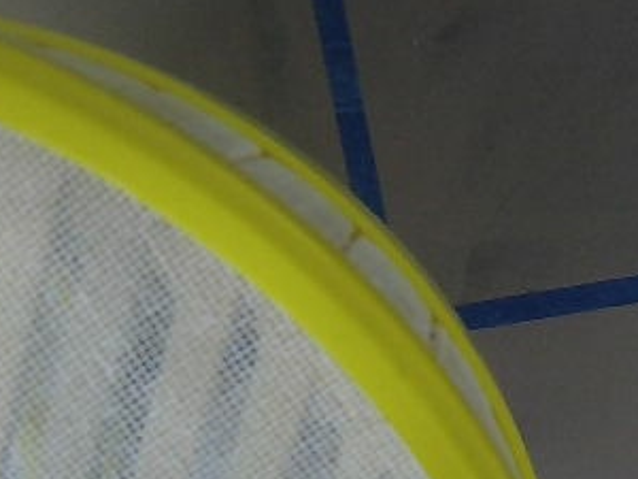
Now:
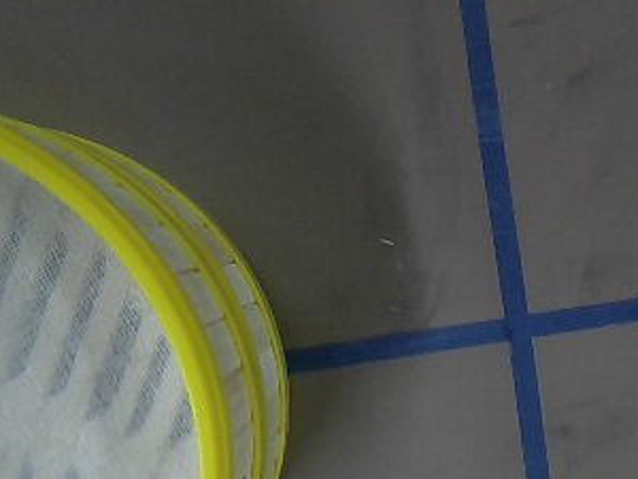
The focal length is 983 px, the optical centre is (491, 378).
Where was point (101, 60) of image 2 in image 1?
out of view
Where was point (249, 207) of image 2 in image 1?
hidden
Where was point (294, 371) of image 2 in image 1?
hidden
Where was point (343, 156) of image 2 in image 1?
hidden
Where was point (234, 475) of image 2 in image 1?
out of view
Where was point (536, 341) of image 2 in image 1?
hidden
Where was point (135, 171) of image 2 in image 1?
out of view
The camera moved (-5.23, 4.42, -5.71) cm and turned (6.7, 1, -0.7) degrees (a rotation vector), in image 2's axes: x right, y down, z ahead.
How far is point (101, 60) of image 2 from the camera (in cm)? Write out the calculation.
In image 1: out of view, so can't triangulate
Estimated depth ≈ 38.1 cm
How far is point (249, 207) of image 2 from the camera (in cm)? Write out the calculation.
In image 1: hidden, so can't triangulate
Estimated depth ≈ 39.3 cm
